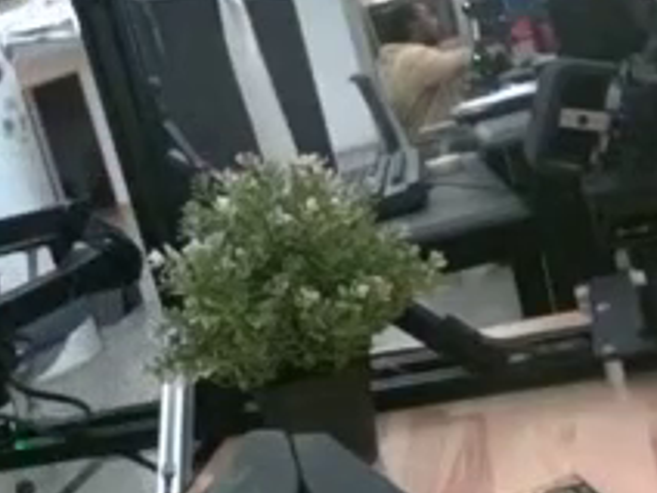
* **measured depth of the spot at pixel 494,451:** 67 centimetres.
* **the spot at pixel 240,41 range from camera:** 548 centimetres.
* **the spot at pixel 128,190 depth estimate:** 77 centimetres.
